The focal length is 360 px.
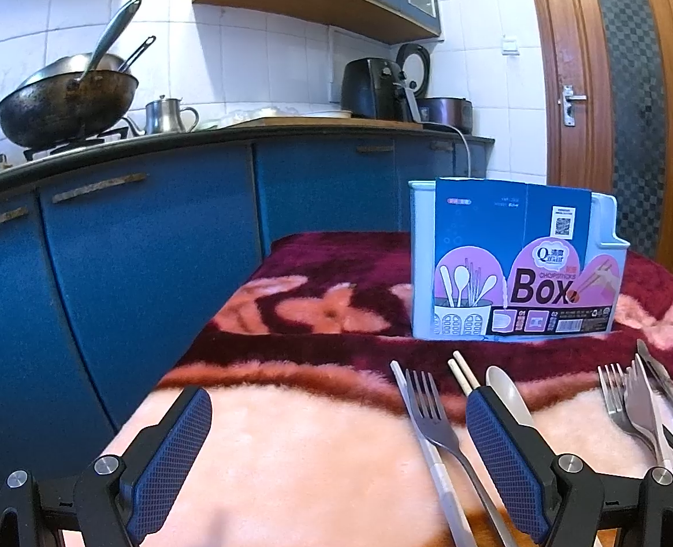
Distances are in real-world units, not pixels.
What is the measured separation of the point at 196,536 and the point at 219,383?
0.382ft

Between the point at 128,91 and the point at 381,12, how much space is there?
3.527 feet

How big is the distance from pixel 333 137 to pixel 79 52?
2.587 ft

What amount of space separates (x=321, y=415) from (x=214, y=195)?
486mm

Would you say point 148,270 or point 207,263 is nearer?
point 148,270

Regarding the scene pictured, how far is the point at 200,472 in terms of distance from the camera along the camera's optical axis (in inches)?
5.90

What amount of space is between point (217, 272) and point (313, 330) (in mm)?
354

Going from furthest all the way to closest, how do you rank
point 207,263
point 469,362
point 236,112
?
point 236,112 > point 207,263 > point 469,362

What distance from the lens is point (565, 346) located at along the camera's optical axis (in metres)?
0.226

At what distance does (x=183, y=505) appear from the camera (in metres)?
0.129

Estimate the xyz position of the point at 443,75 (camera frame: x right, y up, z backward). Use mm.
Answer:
(512, 970, -1489)

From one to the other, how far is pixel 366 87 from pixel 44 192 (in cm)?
109.1

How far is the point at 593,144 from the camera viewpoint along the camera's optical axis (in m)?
1.120

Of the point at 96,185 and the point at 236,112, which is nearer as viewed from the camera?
the point at 96,185

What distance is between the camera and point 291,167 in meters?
0.688

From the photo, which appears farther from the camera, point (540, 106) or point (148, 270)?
point (540, 106)

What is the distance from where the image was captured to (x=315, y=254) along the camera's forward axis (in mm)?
479

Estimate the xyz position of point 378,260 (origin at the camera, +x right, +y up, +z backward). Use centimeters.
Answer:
(5.1, 1.6, -43.7)

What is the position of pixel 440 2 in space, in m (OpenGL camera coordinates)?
(0.504, 1.353, -1.337)

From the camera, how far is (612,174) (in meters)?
1.105

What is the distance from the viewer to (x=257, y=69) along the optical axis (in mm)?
1107

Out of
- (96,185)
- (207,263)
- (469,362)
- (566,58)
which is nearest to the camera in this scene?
(469,362)

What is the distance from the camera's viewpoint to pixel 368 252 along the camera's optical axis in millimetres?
475
